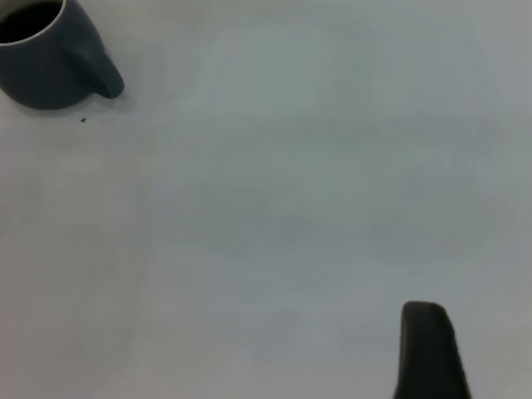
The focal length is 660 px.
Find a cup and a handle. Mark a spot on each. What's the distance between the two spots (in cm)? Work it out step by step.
Cup: at (38, 45), depth: about 45.7 cm
Handle: at (91, 64), depth: about 48.3 cm
Gap in the image plane: about 2.9 cm
Depth gap = 48.3 - 45.7 = 2.6 cm
Straight-line distance = sqrt(gap in the image plane^2 + depth gap^2) = sqrt(2.9^2 + 2.6^2) = 3.9 cm
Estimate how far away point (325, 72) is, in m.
0.529
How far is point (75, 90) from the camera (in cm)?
50.7
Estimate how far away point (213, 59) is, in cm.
53.8
